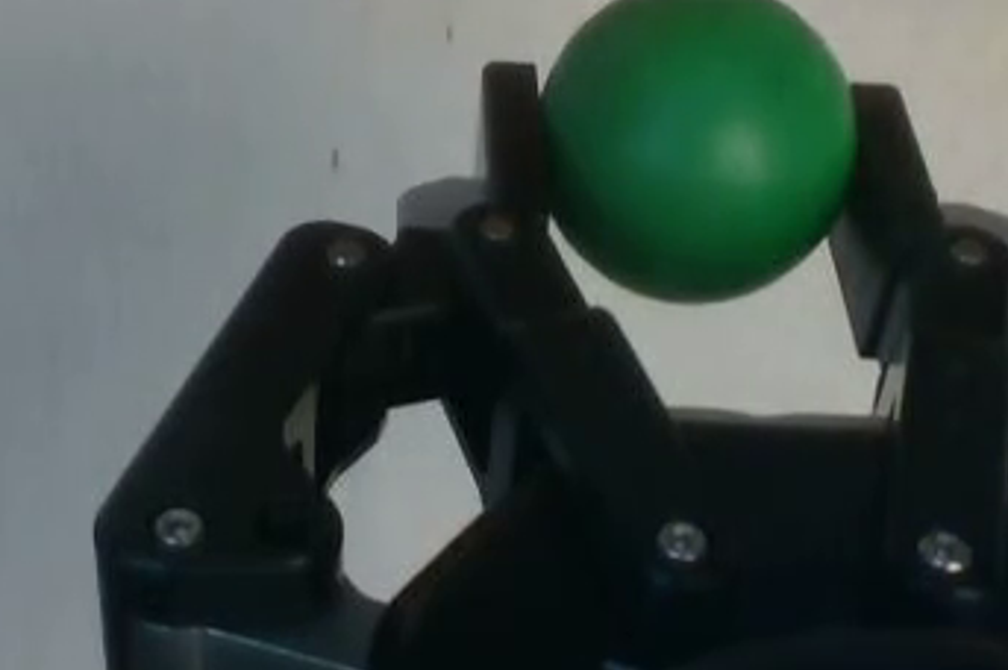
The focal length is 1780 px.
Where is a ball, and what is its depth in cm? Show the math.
Location: (697, 107)
Edges: (552, 154), (853, 125)
Apparent size = sqrt((853 - 552)**2 + (154 - 125)**2) = 302 px
Real size ~ 3.4 cm
Distance from the camera = focal length * real size / apparent size = 1780 * 3.4 / 302 = 20.0 cm
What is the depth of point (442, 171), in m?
0.425
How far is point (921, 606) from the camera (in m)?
0.133
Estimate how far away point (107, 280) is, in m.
0.431
